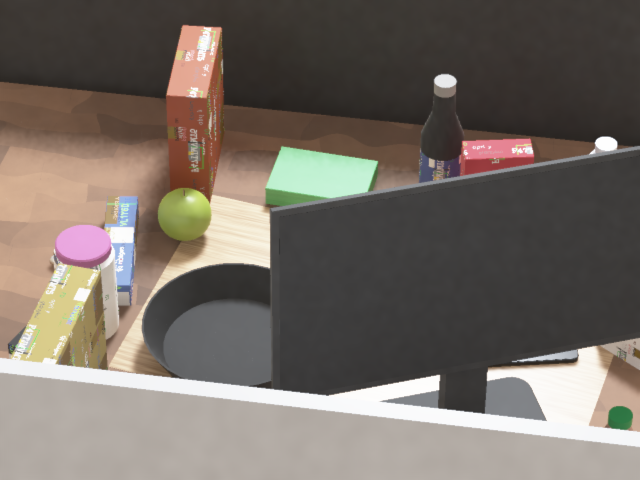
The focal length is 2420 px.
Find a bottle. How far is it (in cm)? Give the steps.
Position in the image: (441, 135)
Edges: (423, 128), (462, 129)
Size in the image = √((462 − 423)² + (129 − 128)²) = 39 px
Physical size ≈ 5.4 cm
Depth = focal length × physical size / size in the image = 2420 × 5.4 / 39 = 335.1 cm
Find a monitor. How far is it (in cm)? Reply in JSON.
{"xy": [456, 281], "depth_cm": 290.6}
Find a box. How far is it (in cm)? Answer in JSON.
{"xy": [123, 241], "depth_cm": 332.7}
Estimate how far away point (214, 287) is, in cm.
328.3
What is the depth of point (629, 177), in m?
2.870
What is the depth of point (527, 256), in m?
2.911
